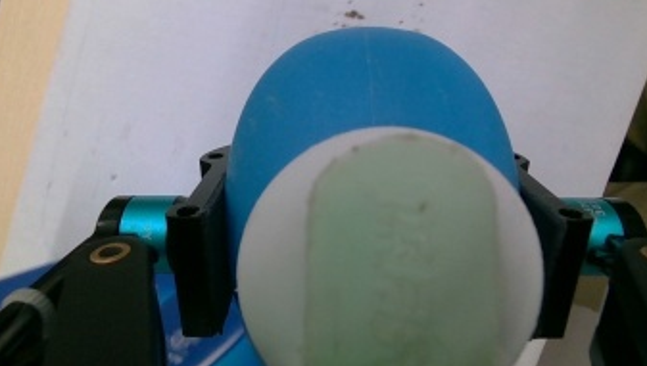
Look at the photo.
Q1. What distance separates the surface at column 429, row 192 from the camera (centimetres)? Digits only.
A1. 6.4

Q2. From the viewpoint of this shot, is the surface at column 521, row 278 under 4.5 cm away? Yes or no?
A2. No

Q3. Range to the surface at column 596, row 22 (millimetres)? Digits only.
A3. 325

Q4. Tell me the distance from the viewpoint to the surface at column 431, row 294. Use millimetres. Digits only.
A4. 62

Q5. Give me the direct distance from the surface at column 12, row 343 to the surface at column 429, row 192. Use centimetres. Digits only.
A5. 6.9

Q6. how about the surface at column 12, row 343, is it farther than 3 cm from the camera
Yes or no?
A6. Yes

